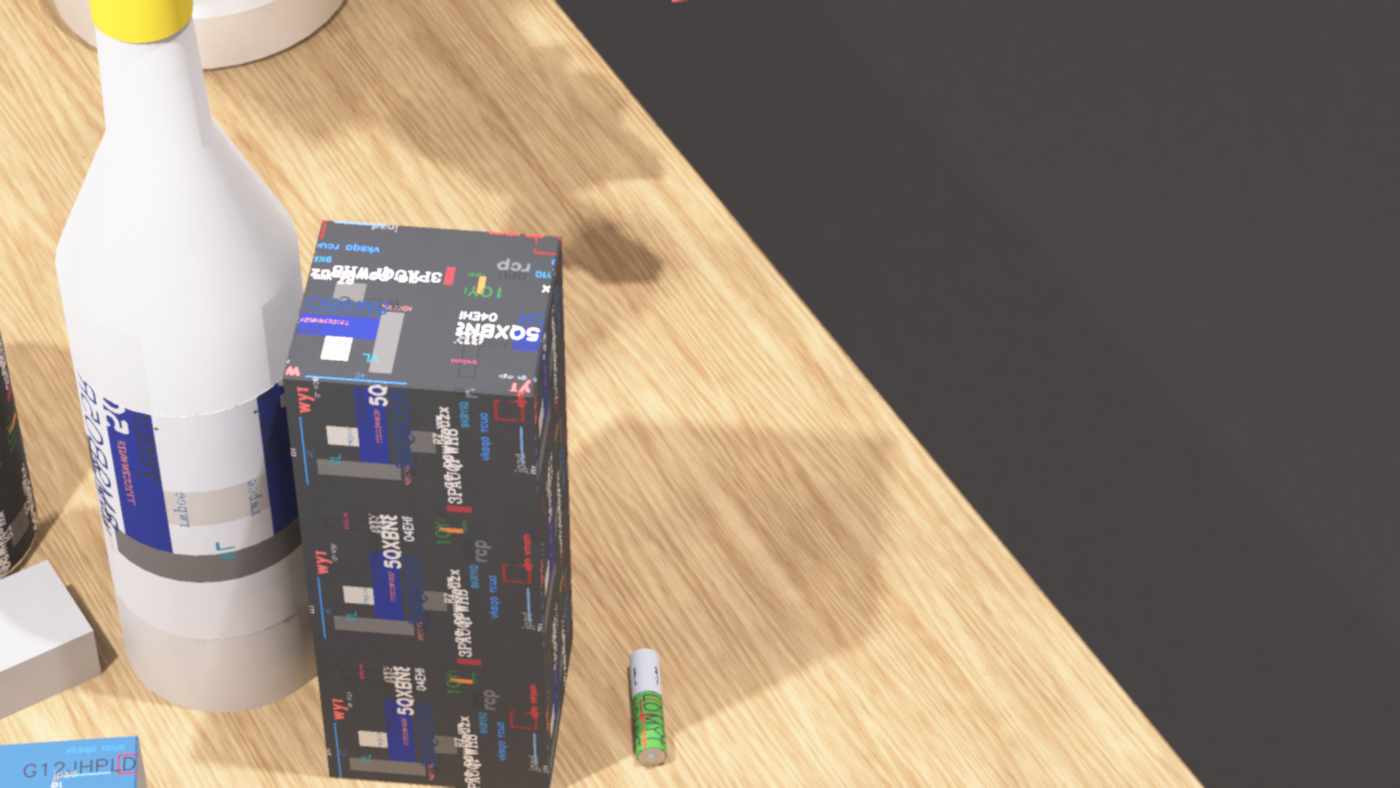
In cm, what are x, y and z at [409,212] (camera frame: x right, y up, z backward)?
(-11.6, 7.3, -133.6)

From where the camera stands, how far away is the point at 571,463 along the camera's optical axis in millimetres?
1243

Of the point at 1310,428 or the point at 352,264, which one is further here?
the point at 1310,428

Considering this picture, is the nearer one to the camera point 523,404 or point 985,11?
point 523,404

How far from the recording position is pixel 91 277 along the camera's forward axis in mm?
1027

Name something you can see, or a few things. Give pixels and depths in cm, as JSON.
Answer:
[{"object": "box", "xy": [435, 501], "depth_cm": 103.2}]

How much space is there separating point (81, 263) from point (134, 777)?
6.40 inches

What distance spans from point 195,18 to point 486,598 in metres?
0.40

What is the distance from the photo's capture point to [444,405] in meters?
1.00

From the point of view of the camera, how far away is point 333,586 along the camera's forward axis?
1066mm

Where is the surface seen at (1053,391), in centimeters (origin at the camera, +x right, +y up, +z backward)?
(24.7, 0.2, -232.9)

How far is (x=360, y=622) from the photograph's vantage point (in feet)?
3.54

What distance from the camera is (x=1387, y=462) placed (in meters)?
2.29

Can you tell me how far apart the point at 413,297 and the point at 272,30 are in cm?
39.6

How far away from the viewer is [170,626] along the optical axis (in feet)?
3.71

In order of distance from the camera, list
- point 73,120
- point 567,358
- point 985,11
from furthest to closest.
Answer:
point 985,11 → point 73,120 → point 567,358

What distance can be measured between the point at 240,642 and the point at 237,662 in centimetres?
1.0

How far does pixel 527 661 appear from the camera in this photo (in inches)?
42.71
